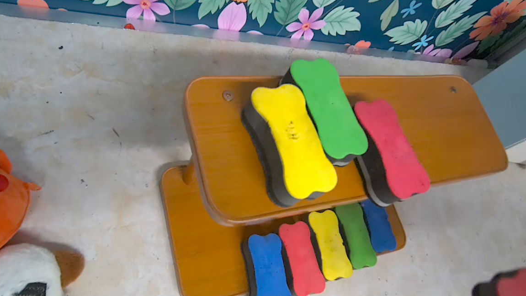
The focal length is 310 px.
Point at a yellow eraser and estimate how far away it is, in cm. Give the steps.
Pixel: (279, 105)
Endpoints: (274, 88), (316, 193)
Size in pixels = √((316 − 274)² + (193 − 88)²) = 113 px
Real size ≈ 6.7 cm
Distance from the camera = focal length × real size ÷ size in pixels = 310 × 6.7 ÷ 113 = 18.4 cm
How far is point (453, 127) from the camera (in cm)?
27.4
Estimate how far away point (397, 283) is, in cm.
38.1
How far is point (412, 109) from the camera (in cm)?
26.4
